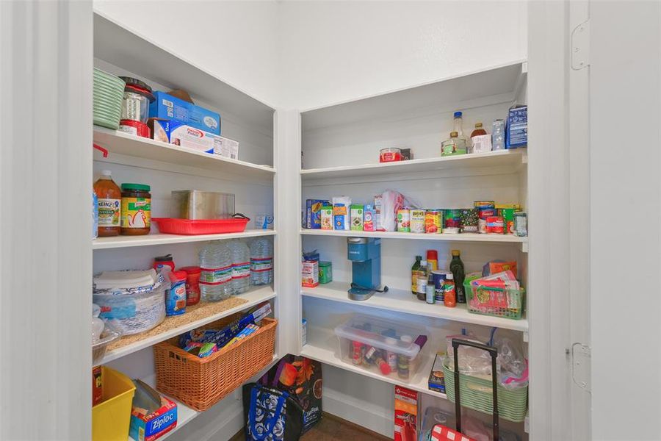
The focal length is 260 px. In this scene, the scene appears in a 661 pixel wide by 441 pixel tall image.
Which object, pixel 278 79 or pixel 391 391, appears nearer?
pixel 391 391

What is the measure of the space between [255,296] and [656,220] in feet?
4.86

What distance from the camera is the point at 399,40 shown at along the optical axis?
1.58 meters

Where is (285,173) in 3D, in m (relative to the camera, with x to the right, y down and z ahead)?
(-0.27, -0.28, 1.55)

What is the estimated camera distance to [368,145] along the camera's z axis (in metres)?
1.67

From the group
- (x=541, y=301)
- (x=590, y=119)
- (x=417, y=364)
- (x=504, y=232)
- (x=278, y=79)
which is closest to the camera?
(x=590, y=119)

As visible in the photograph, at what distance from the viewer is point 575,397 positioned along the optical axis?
572 mm

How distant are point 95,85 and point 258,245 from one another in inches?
43.3

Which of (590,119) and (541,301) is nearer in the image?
(590,119)

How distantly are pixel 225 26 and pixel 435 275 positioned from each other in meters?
1.95

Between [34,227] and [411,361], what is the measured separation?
1.43 m

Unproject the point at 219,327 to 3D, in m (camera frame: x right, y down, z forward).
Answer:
(-0.63, 0.61, 1.46)

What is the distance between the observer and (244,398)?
1615 mm

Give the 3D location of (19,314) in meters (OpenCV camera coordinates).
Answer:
(-0.54, 0.16, 0.45)

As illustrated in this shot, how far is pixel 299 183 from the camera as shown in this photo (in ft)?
5.02

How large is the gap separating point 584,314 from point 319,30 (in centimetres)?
214

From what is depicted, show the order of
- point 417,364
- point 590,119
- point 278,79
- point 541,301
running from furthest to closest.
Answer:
1. point 278,79
2. point 417,364
3. point 541,301
4. point 590,119

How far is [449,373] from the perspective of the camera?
1161 millimetres

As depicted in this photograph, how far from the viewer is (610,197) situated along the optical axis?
0.42 meters

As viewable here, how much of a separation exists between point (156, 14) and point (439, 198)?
5.72 ft

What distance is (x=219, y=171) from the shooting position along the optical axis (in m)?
1.50

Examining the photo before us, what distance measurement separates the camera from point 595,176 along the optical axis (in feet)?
1.46

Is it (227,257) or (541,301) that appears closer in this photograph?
(541,301)
